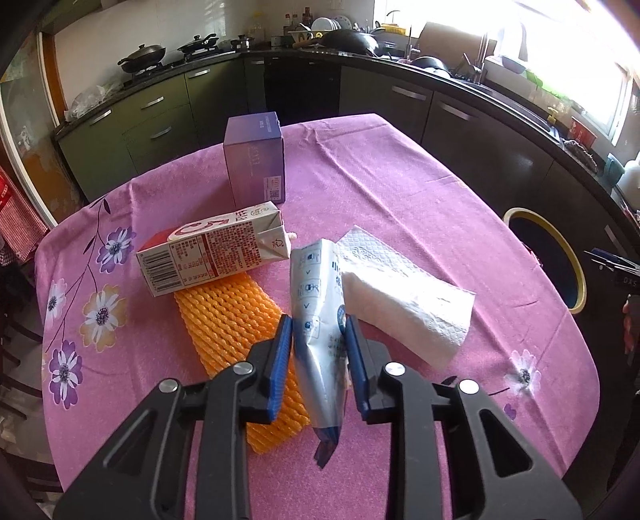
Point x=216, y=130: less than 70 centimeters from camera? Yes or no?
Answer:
No.
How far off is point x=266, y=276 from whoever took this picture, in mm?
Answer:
195 millimeters.
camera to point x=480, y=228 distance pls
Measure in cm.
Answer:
23.7 centimeters.
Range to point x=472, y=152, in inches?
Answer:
22.4 inches.
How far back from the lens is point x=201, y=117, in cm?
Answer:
124.5 centimeters.
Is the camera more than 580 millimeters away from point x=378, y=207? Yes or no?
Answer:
No.
